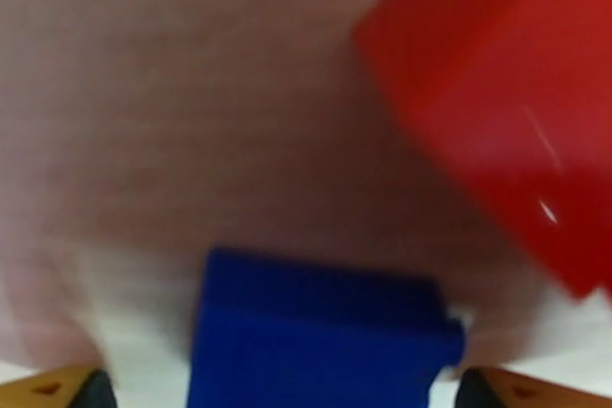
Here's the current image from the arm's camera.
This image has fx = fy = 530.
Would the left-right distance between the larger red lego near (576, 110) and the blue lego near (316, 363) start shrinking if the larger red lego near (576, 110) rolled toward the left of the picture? yes
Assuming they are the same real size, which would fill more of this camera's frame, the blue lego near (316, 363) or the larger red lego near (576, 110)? the larger red lego
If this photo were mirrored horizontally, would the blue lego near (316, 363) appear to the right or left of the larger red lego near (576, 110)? right
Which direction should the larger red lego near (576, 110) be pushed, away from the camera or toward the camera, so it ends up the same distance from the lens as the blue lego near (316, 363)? away from the camera
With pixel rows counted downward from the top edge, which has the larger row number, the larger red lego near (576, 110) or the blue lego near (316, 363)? the blue lego
